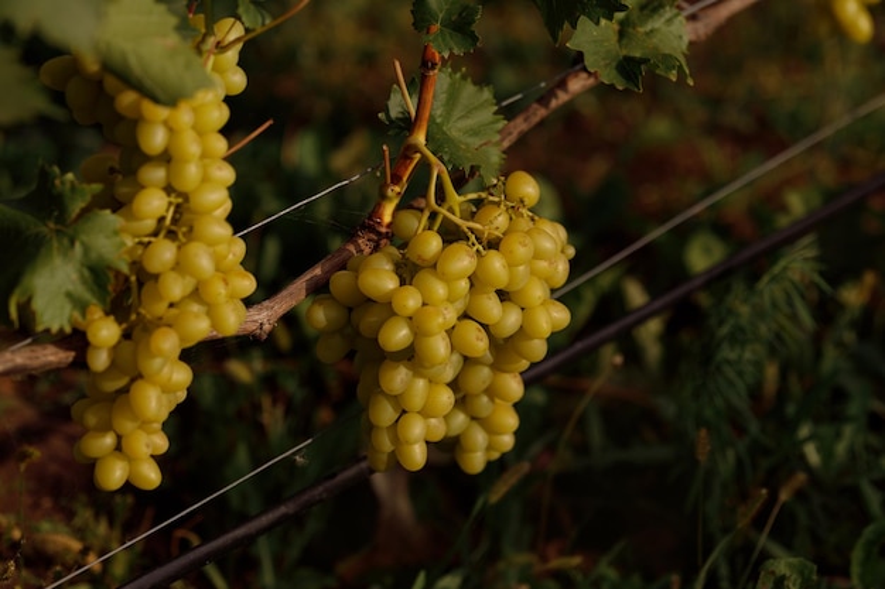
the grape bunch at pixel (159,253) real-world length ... 9.6 inches
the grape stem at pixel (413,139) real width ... 0.4 inches
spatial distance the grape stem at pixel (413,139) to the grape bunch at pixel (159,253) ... 7.1 inches
